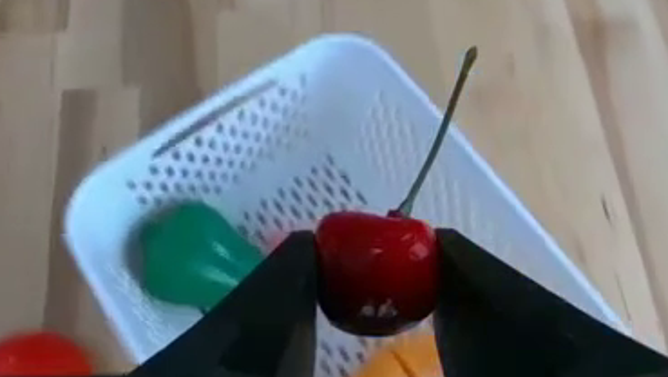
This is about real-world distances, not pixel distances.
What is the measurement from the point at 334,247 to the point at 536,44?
0.305 m

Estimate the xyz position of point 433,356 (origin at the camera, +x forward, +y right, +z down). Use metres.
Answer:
(0.263, 0.044, 0.073)

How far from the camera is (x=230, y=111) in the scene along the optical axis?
250 millimetres

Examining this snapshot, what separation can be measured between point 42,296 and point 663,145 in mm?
350

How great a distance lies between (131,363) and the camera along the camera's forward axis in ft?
0.925

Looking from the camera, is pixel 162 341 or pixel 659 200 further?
pixel 659 200

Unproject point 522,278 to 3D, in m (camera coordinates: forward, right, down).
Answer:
(0.084, 0.027, 0.013)

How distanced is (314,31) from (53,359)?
0.729 ft

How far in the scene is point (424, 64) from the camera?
1.147 ft

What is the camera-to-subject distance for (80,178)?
0.309 meters

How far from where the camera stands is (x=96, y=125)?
1.047 ft

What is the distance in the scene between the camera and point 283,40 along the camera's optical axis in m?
0.347

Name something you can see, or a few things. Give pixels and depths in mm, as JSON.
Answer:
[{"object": "red ball", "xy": [29, 356], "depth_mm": 243}, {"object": "tub", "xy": [332, 118], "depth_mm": 305}, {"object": "held cherry", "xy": [375, 269], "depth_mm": 96}]

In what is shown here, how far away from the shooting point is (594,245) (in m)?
0.321

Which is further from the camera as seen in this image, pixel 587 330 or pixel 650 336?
pixel 650 336

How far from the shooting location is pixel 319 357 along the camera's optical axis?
288mm

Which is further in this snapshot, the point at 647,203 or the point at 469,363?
the point at 647,203

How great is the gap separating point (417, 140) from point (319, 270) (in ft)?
0.567
